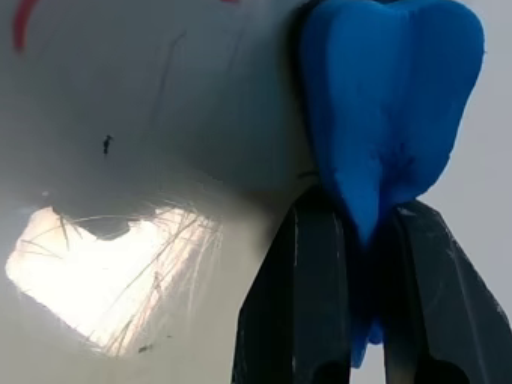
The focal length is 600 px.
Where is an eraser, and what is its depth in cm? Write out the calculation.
Location: (390, 100)
Endpoints: (306, 124), (461, 116)
Size in pixels = sqrt((461 - 306)^2 + (124 - 116)^2) = 155 px
Actual size: about 3.0 cm
Depth = focal length * actual size / size in pixels = 600 * 3.0 / 155 = 11.6 cm
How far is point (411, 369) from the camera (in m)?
0.084
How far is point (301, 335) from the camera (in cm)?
8.4
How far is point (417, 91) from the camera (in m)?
0.112
